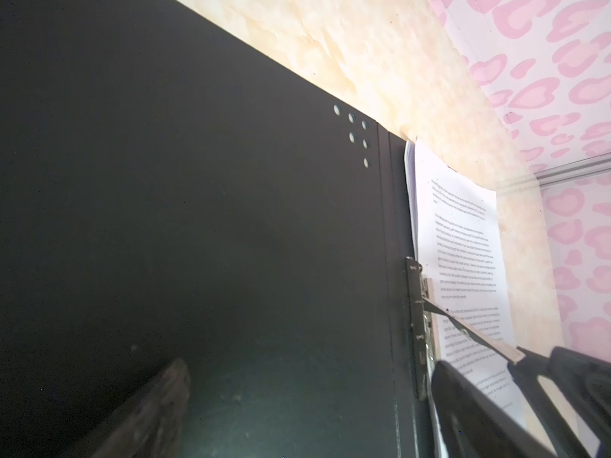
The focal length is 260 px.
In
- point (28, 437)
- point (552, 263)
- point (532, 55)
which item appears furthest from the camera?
point (552, 263)

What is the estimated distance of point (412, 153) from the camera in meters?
0.244

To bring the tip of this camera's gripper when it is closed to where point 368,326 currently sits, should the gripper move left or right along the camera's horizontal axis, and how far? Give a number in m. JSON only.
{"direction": "right", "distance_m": 0.041}

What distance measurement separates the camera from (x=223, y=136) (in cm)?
12.6

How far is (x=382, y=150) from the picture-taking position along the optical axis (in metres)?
0.214

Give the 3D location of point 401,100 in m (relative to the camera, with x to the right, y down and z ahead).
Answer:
(0.096, -0.121, 0.256)

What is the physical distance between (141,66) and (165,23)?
0.028 metres

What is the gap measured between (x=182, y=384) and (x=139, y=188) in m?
0.070

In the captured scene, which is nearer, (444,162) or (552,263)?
(444,162)

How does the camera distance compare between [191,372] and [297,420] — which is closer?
[191,372]

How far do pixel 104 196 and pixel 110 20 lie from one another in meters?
0.070

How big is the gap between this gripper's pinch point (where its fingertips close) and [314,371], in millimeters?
45

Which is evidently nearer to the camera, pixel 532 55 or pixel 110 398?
pixel 110 398

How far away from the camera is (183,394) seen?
0.302 feet

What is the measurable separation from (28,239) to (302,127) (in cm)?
13.3

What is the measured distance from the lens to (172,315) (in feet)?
0.326

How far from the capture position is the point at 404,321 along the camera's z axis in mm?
192

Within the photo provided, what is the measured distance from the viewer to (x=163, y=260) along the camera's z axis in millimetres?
100

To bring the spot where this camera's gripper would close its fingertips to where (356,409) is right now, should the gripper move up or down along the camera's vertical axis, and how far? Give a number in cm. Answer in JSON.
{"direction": "down", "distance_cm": 4.7}

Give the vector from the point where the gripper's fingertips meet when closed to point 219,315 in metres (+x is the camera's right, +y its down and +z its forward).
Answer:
(-0.036, -0.016, 0.016)

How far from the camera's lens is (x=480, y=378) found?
0.243 m

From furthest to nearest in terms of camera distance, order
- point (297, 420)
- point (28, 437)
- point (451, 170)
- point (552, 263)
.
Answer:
point (552, 263) > point (451, 170) > point (297, 420) > point (28, 437)

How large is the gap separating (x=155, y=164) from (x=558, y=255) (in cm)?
88.5

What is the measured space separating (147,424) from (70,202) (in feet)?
0.231

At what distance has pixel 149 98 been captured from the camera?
0.108 metres

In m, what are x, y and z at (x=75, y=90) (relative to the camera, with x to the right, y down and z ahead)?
(-0.083, -0.047, 0.092)

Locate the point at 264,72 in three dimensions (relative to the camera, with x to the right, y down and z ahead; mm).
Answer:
(-25, -86, 151)
